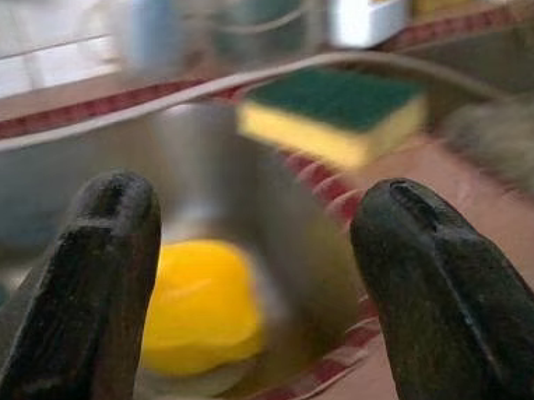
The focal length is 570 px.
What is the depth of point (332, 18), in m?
0.50
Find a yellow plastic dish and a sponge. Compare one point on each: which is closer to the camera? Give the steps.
Yellow plastic dish: pixel (203, 319), depth ≈ 38.9 cm
Sponge: pixel (343, 118), depth ≈ 33.6 cm
Compare the depths: 33.6 < 38.9
Answer: sponge
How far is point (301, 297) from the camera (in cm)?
39.7
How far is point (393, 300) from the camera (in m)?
0.09
